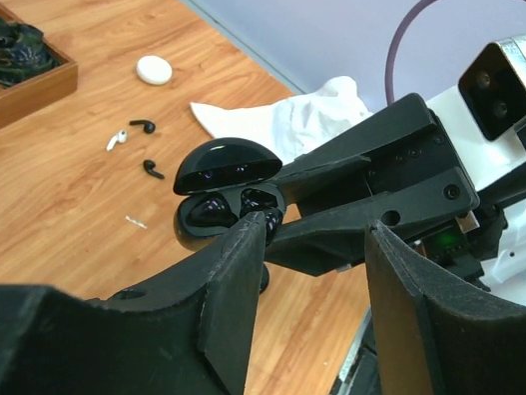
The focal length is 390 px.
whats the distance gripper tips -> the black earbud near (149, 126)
about 17 inches
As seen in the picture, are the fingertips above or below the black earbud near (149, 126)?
below
